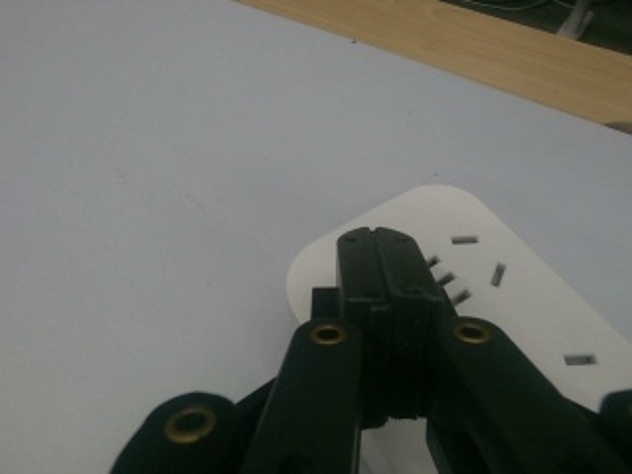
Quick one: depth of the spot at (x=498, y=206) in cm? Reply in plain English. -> The spot at (x=498, y=206) sits 16.8cm from the camera.
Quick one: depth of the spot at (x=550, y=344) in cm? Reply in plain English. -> The spot at (x=550, y=344) sits 10.5cm from the camera.
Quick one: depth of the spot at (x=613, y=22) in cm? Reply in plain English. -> The spot at (x=613, y=22) sits 137.3cm from the camera.
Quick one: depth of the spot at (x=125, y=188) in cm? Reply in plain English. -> The spot at (x=125, y=188) sits 18.0cm from the camera.
